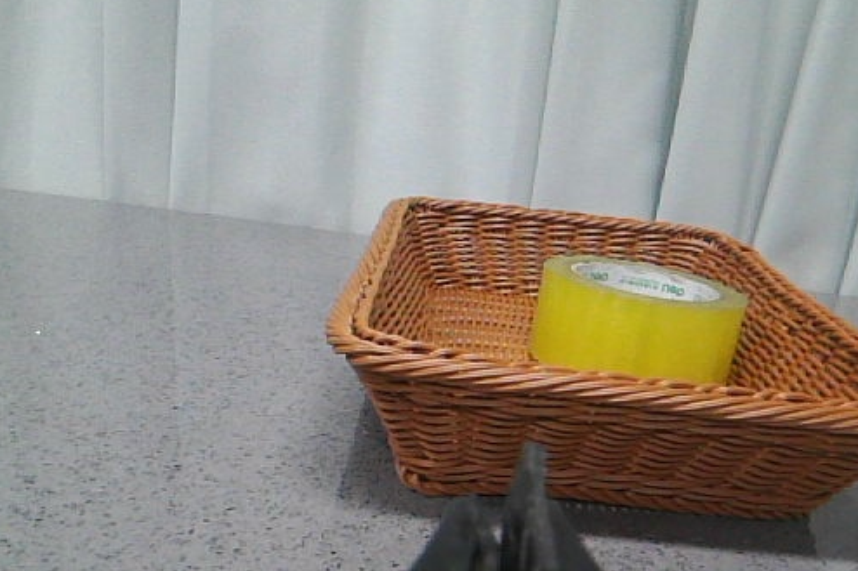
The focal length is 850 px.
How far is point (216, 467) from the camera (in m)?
0.337
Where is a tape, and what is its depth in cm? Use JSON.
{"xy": [617, 316], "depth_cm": 41.6}
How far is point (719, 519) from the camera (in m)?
0.351
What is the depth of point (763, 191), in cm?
78.2
